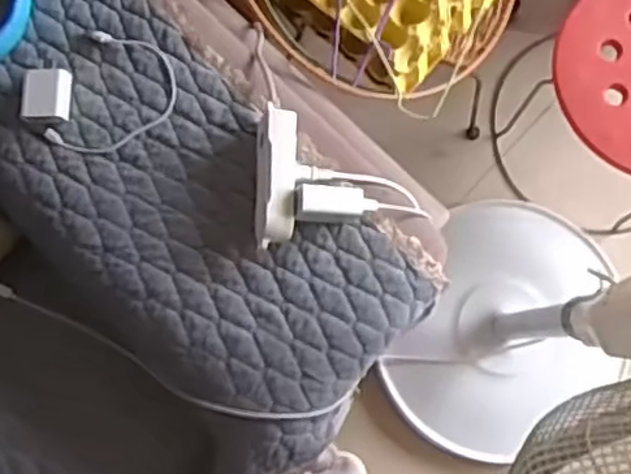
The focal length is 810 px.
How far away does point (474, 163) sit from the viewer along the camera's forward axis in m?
1.42

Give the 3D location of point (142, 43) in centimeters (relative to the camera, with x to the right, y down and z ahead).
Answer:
(-18.4, -20.7, 86.7)

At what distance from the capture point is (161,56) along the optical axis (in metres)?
0.87

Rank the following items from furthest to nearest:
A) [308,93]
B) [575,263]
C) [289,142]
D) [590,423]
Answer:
[575,263] > [308,93] > [289,142] > [590,423]

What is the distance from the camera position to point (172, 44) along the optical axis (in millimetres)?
867

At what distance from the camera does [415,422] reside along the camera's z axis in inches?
51.64

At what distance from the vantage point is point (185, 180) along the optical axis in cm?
84.7

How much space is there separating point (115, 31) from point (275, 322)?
1.161 feet

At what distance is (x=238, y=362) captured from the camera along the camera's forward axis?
829 millimetres

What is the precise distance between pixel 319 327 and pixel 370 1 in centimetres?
47.1

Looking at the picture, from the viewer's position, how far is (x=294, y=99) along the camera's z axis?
86.0 centimetres

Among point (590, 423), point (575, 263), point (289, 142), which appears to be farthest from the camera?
point (575, 263)

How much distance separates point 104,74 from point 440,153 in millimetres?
719

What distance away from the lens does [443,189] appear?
144.4 centimetres

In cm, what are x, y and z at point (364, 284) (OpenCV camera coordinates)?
(5.1, 4.7, 83.0)

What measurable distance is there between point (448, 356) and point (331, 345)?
1.738 ft

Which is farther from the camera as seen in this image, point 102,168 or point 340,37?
point 340,37

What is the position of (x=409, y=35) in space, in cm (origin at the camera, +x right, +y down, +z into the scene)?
(12.4, -26.6, 105.1)

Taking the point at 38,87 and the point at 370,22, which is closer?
the point at 38,87

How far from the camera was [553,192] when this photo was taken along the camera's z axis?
4.595 ft

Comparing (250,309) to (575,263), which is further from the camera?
(575,263)

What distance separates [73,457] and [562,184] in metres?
0.89

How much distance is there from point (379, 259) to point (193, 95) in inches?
10.27
